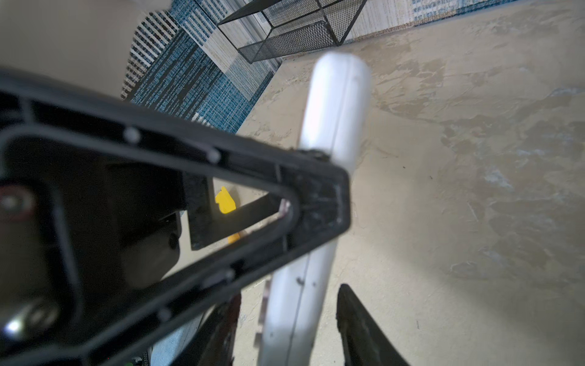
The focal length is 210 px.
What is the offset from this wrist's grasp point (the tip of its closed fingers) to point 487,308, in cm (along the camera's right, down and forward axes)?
(15.9, 4.5, 6.9)

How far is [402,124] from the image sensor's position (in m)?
0.288

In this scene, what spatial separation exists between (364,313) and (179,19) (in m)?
0.709

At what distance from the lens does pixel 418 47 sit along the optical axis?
336 mm

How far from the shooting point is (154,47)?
517 millimetres

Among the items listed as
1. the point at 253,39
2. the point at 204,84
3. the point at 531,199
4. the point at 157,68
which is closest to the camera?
the point at 531,199

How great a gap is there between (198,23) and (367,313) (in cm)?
71.8

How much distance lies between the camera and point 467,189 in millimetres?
208

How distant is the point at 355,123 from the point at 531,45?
34.5cm

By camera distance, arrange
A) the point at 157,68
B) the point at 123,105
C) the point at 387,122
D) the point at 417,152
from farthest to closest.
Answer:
the point at 157,68 → the point at 387,122 → the point at 417,152 → the point at 123,105

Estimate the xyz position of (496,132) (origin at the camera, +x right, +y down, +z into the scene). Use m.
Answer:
(0.218, -0.047, 0.216)

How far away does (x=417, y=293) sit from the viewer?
194mm

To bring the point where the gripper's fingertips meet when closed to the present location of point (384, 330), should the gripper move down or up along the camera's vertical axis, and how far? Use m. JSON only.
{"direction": "down", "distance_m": 0.083}

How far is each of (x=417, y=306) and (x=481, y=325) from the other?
43 millimetres

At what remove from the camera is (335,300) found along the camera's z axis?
233 mm

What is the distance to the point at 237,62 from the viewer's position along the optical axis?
651 mm

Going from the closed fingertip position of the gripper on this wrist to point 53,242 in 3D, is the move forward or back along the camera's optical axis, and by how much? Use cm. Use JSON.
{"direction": "back", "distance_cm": 5.3}

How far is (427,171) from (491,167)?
53mm

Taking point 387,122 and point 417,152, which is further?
point 387,122

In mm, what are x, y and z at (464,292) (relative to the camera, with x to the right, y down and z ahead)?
(150, 90, 175)

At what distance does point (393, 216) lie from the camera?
9.36 inches

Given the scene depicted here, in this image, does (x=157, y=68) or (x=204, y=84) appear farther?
(x=204, y=84)

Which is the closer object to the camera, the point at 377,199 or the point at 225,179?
the point at 225,179

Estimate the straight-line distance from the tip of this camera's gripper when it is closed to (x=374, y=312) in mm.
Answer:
160

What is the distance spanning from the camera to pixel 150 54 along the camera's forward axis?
51.6cm

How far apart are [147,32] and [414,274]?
0.700 meters

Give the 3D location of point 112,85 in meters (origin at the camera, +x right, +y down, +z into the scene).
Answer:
(-0.079, -0.040, 0.092)
